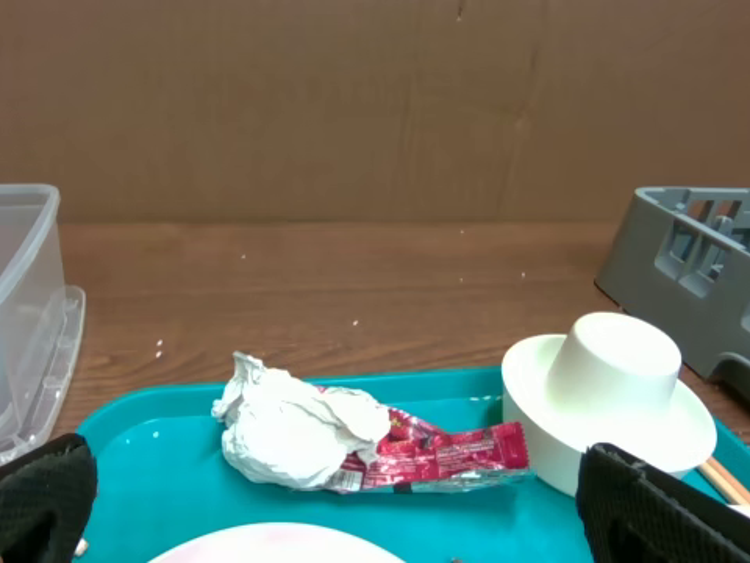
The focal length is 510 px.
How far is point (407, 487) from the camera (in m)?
0.275
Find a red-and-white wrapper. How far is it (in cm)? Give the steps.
Position in the image: (433, 460)
Endpoints: (428, 424), (428, 491)
Span in pixels = 491 − 424 = 67 px
Actual span ≈ 3.8 cm
Depth = focal length × actual span ÷ span in pixels = 510 × 3.8 ÷ 67 = 28.9 cm
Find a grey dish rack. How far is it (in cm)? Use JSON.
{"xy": [721, 265], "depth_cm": 40.5}
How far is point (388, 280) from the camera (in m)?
0.508
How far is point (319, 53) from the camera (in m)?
0.530
